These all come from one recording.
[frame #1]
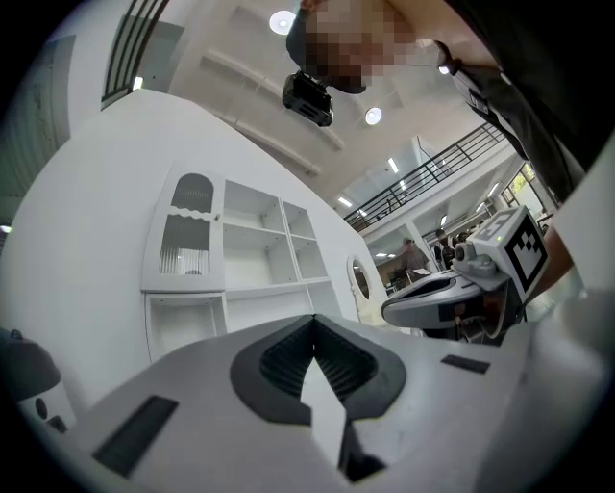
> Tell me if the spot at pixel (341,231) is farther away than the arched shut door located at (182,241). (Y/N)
Y
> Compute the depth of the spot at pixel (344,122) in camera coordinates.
3.69 m
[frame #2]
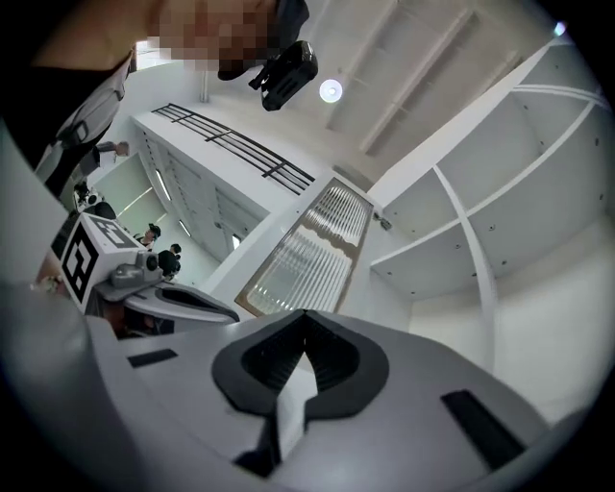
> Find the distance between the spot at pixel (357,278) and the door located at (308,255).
0.15 m
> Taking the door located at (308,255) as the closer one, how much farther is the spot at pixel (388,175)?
1.39 m
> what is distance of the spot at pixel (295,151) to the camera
3.15 m
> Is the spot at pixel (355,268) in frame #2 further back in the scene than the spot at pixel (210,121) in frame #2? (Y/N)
N
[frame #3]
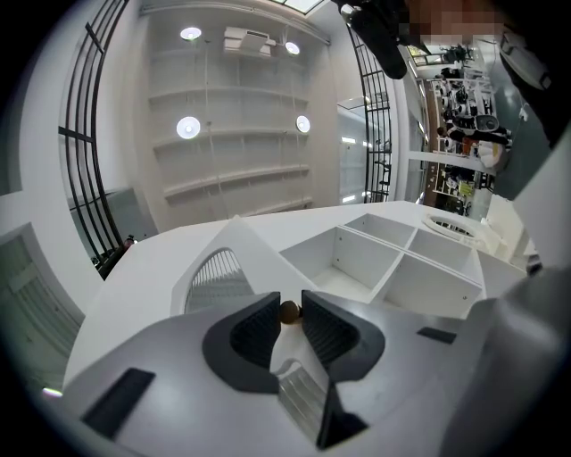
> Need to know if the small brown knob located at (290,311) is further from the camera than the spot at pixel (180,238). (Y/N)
N
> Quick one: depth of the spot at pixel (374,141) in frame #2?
3.35 m
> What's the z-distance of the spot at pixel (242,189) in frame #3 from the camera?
3.98 m
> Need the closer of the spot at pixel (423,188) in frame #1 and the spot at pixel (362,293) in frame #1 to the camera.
The spot at pixel (362,293) in frame #1
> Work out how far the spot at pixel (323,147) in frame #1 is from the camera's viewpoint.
4.44 m
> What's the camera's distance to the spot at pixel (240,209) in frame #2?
2.44 m
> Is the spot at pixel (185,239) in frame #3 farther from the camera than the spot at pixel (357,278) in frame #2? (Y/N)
Y
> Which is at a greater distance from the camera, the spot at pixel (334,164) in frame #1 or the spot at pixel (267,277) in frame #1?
The spot at pixel (334,164) in frame #1
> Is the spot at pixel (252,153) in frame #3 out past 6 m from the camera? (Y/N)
N
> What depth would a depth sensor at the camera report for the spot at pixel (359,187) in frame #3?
5.74 m
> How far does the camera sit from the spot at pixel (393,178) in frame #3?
2.97 m
